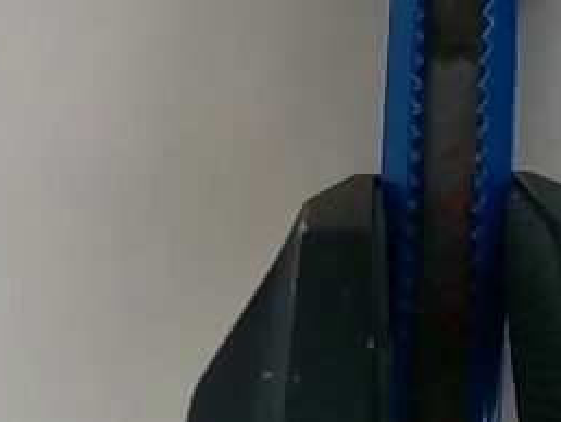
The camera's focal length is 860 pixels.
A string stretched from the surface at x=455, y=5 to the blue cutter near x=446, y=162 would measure 18 millimeters.
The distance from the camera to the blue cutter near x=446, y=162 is 94 millimeters.
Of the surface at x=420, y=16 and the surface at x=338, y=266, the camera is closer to the surface at x=338, y=266.
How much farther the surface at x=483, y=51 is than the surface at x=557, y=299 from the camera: 24 millimeters.
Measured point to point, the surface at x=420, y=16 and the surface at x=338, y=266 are 36 millimeters apart.
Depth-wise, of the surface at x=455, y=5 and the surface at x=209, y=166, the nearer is the surface at x=455, y=5.
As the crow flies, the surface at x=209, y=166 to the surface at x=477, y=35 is 44 millimeters.
